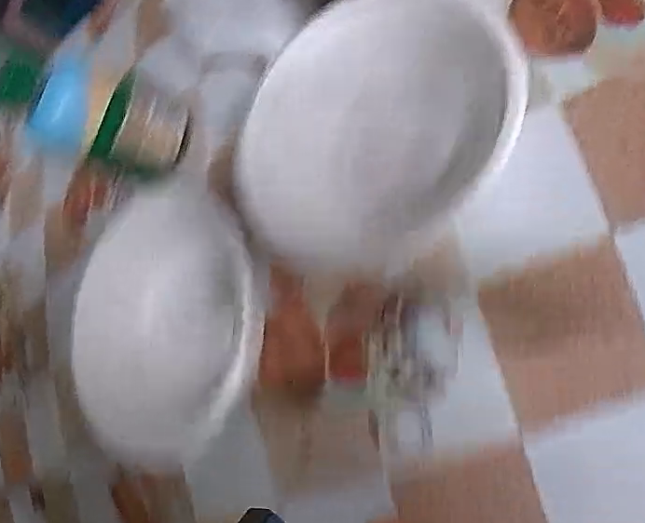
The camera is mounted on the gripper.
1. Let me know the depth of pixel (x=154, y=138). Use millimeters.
317 mm
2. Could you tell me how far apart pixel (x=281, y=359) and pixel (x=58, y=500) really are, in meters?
0.238 m
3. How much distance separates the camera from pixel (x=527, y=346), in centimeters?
21.0 cm
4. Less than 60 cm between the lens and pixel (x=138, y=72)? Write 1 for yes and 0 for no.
1
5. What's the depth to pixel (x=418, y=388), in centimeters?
23.2 cm
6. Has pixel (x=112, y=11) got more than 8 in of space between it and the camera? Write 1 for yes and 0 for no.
1
